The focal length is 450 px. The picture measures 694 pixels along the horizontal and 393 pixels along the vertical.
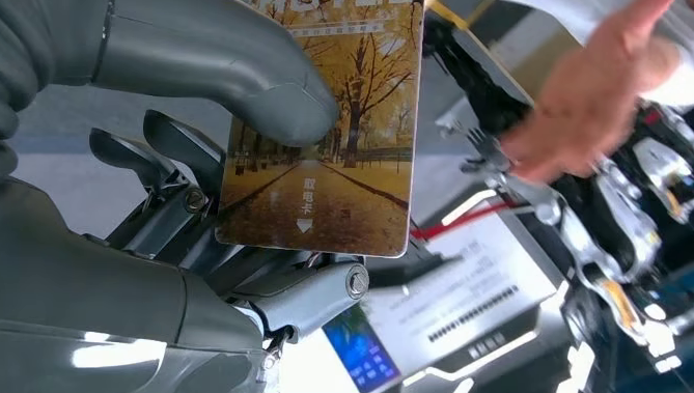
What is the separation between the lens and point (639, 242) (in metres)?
1.714

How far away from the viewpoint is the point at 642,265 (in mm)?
1730

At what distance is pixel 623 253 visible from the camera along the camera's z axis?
5.580 ft

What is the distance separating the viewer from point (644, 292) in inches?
72.01

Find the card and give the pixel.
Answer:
(370, 156)

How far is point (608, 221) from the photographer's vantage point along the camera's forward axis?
1730 mm

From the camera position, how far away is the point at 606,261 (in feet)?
5.443

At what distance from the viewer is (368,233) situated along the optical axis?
121 mm
